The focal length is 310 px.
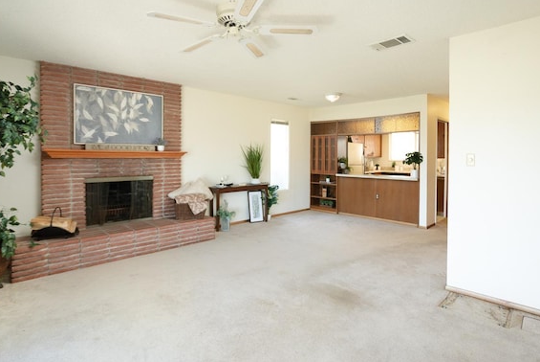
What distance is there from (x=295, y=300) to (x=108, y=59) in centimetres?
350

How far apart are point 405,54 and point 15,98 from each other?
3.97 m

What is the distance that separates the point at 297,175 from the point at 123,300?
505 centimetres

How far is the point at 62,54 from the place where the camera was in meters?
3.60

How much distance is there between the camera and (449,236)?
3028 mm

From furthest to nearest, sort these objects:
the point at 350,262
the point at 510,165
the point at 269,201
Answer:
the point at 269,201, the point at 350,262, the point at 510,165

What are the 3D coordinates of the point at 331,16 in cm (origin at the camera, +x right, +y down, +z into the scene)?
(51, -136, 254)

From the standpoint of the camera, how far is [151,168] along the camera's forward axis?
4912 mm

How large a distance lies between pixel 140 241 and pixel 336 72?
11.4ft

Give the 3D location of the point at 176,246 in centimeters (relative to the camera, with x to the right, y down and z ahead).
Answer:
(-134, 93, 451)

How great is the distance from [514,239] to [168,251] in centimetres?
392

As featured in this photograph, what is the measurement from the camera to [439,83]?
4.73 metres

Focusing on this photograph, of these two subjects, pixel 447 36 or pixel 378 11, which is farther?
pixel 447 36

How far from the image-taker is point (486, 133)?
109 inches

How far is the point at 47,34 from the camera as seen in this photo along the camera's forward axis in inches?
119

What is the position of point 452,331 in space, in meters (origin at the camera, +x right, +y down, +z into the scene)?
(1.35, 1.11, 2.31)

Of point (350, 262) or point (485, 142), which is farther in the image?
point (350, 262)

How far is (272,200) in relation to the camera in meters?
6.52

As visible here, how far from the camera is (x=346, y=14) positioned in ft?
8.19

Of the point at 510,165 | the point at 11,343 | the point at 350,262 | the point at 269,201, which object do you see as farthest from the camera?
the point at 269,201

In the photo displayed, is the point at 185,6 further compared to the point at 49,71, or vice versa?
the point at 49,71

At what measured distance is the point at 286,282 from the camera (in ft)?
10.7

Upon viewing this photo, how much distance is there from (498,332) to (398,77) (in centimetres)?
335
